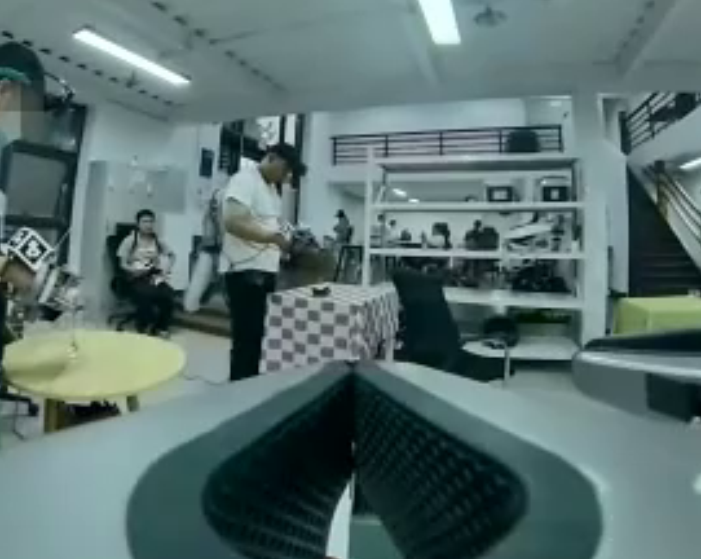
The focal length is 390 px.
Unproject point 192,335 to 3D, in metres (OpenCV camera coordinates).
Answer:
(-1.709, 0.651, 4.219)

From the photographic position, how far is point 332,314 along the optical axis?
2.305 meters

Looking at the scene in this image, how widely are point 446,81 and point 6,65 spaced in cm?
398.3

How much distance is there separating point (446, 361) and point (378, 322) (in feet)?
2.044

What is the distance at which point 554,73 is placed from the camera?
335.7 centimetres

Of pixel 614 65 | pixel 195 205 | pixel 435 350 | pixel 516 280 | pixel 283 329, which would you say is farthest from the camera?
pixel 195 205

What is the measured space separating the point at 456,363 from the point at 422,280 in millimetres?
456

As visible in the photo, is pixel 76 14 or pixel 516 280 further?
pixel 516 280

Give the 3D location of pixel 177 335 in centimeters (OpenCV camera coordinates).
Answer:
(-185.9, 65.3, 414.6)

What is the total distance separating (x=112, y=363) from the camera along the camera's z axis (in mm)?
1136

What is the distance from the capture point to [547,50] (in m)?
2.998

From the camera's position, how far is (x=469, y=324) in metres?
3.973

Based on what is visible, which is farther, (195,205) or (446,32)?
(195,205)

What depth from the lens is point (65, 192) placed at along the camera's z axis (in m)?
4.148

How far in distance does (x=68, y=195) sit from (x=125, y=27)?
2.389 m

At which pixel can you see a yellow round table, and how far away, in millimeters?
(94, 363), 1112 millimeters

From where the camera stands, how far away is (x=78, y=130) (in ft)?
13.563

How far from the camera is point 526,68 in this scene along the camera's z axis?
344.7 cm
